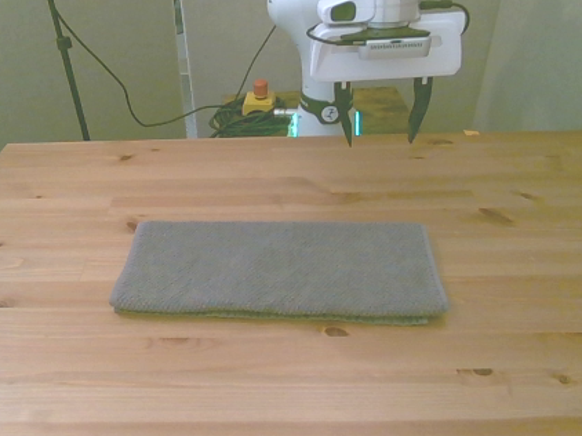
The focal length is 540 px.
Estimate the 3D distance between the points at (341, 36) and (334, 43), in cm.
1.4
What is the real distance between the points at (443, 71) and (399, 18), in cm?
10.4
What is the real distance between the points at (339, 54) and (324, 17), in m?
0.057
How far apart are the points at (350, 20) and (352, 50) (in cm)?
4.7
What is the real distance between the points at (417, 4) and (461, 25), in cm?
7.8
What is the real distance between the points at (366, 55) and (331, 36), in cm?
5.4
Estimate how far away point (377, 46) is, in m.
0.703
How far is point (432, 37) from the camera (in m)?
0.696
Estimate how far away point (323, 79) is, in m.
0.723
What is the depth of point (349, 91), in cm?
73.7
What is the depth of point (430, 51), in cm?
70.1
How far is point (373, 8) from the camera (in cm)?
65.8
